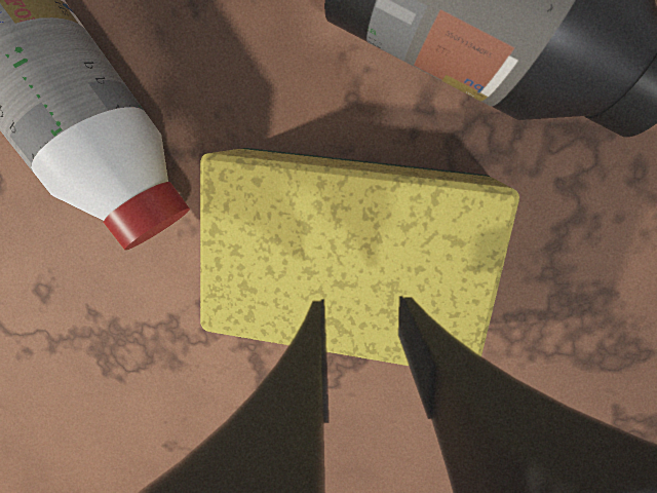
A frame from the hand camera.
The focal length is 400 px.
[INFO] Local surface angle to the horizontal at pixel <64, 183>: 30°
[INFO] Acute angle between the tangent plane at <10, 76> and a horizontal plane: 14°
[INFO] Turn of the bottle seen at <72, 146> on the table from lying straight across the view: 56°
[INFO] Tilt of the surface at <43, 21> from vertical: 27°
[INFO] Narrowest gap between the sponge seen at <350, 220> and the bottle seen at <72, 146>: 1.3 centimetres
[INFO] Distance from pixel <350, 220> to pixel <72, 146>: 9.7 centimetres
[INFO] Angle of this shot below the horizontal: 71°
